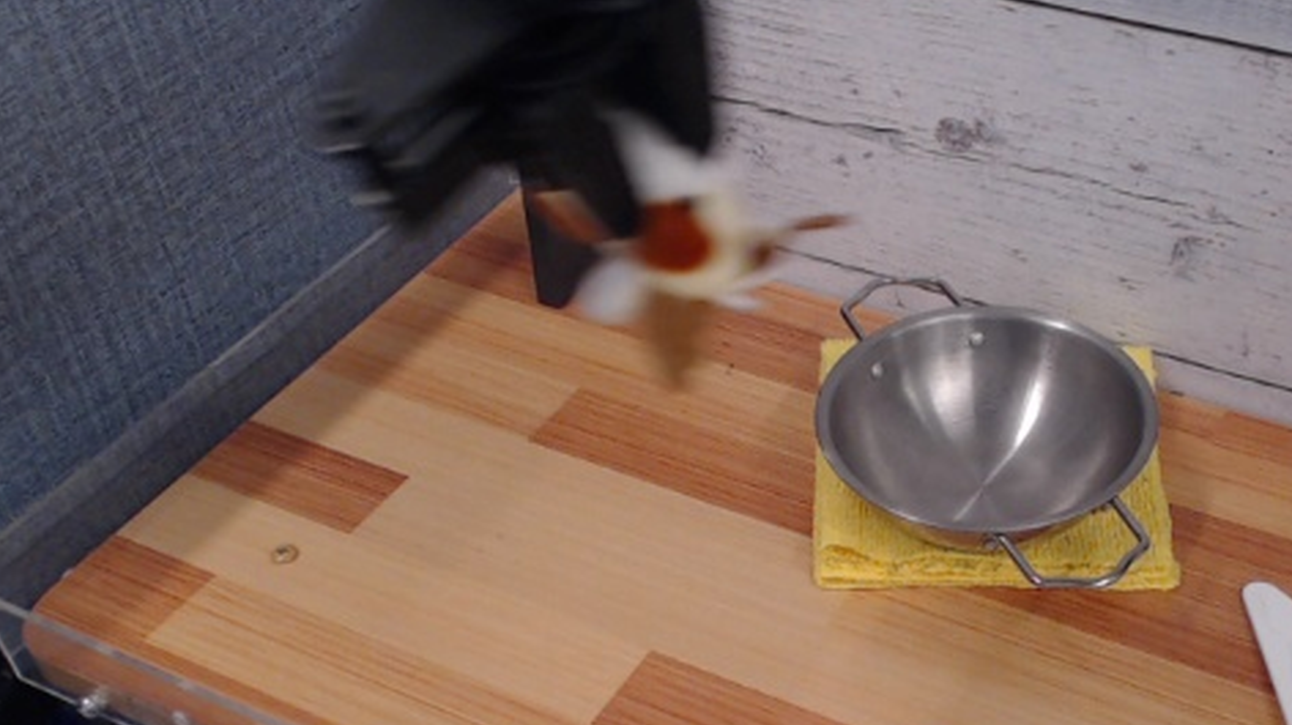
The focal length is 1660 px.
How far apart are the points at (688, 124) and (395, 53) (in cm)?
6.9
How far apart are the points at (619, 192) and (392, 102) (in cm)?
5.8
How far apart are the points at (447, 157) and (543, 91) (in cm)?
2.1
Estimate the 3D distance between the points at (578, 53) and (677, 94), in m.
0.025
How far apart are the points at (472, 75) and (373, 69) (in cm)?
1.8
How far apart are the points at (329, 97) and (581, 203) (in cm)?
5.5
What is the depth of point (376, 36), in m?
0.285
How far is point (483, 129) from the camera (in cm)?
30.0
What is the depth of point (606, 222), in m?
0.332
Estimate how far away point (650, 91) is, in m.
0.336
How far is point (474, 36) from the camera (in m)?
0.282
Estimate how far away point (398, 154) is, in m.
0.298
